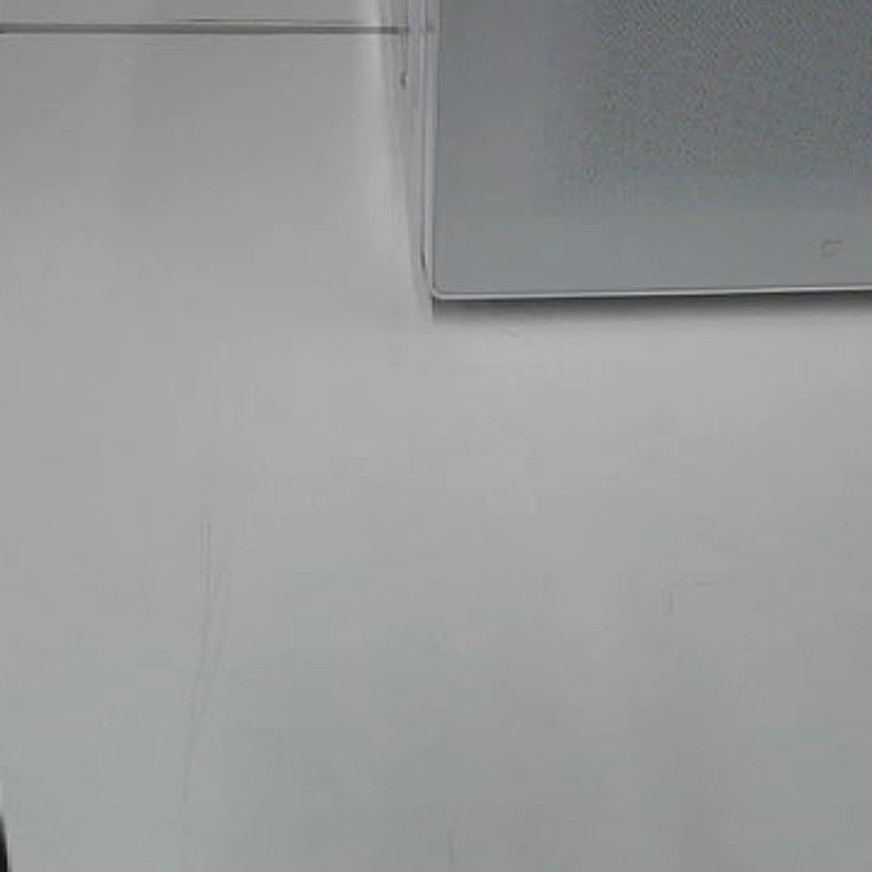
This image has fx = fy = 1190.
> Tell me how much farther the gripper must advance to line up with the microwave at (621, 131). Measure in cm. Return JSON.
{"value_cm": 38.2}
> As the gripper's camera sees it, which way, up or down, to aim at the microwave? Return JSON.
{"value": "up"}
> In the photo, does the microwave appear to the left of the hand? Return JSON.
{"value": false}
